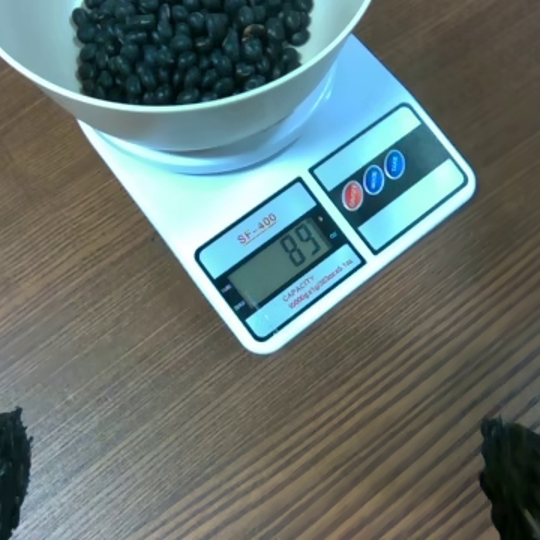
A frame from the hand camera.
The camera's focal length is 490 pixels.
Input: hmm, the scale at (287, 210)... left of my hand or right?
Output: My answer: right.
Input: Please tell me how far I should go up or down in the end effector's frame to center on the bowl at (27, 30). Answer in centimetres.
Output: The gripper should go 7.4 cm up.
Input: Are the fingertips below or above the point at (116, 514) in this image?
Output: The fingertips appear above the point at (116, 514) in the image.
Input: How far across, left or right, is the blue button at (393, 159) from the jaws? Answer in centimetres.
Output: Close to 6.6 cm right.
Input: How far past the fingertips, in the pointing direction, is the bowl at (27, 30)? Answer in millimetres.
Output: Approximately 167 mm.
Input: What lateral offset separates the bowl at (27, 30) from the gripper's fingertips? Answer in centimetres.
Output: That's 10.5 cm left.
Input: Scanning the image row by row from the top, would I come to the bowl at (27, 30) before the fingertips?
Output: Yes.
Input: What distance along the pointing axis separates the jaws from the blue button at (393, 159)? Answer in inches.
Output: The blue button at (393, 159) is 7.2 in ahead.
